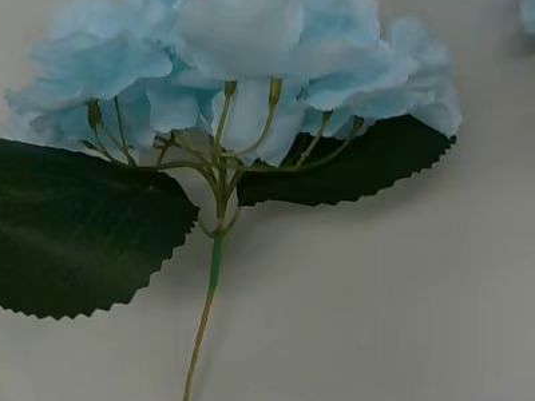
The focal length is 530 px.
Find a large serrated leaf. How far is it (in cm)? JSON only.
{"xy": [384, 154], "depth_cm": 23.2}
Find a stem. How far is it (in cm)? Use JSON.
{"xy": [217, 243], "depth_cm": 27.2}
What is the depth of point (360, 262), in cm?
27.6
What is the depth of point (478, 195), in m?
0.27
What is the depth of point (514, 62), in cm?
25.2
